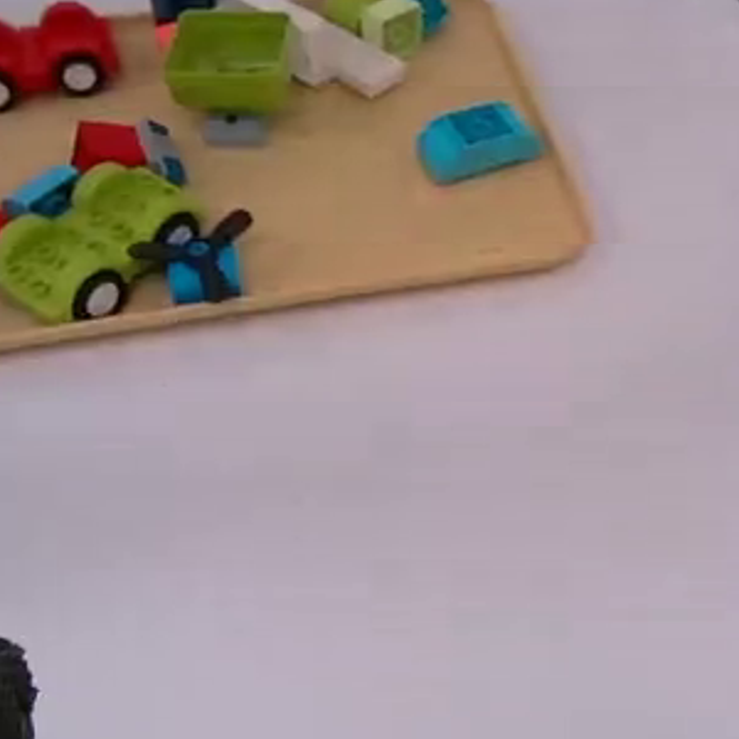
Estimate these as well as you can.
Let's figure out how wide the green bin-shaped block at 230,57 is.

Around 70 millimeters.

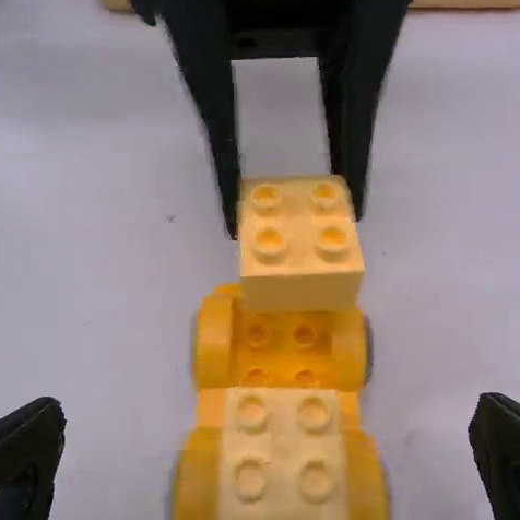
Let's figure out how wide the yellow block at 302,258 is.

Around 31 millimeters.

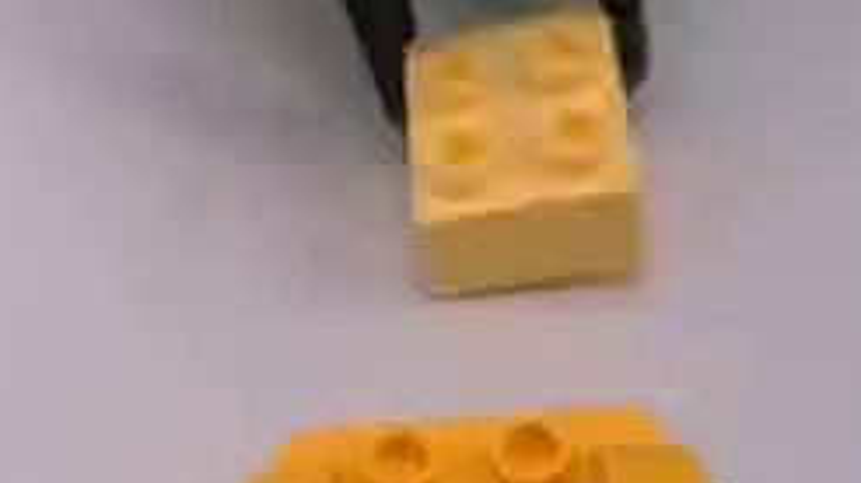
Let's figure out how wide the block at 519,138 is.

Around 32 millimeters.

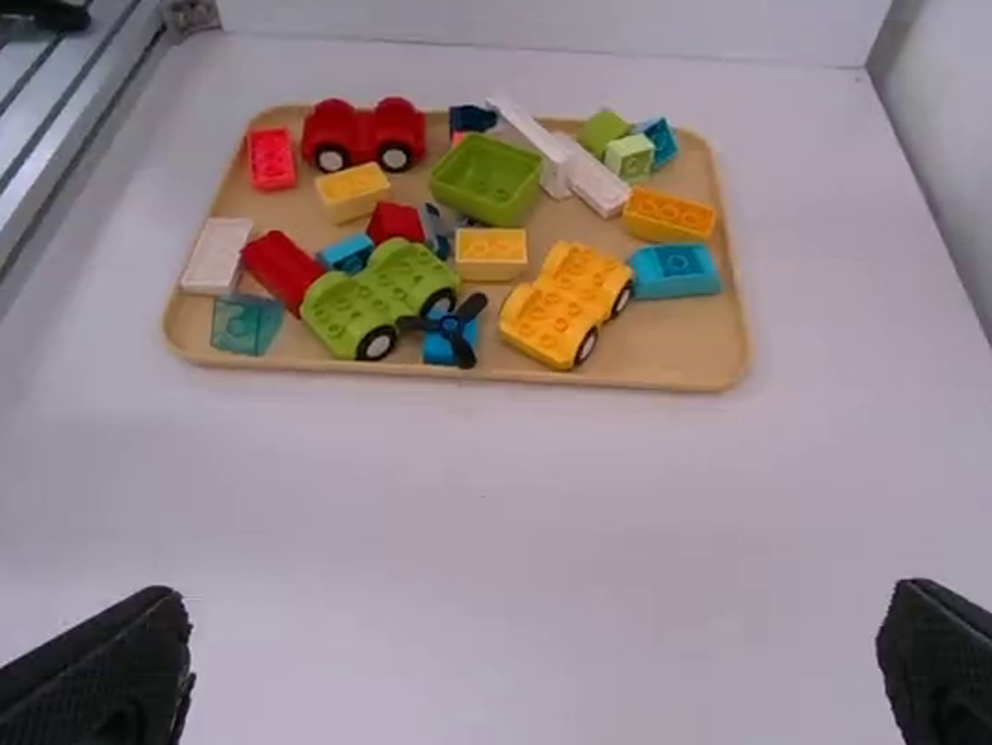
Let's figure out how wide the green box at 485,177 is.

Around 74 millimeters.

